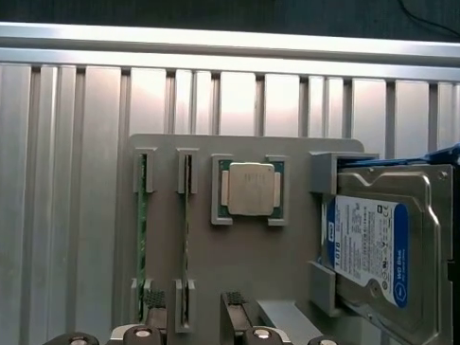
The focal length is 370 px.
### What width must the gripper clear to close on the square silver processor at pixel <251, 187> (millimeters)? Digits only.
38

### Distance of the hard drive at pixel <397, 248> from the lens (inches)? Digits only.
8.4

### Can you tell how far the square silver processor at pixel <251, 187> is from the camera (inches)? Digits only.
12.1

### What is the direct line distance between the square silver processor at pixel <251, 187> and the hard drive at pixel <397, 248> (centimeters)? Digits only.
11.9

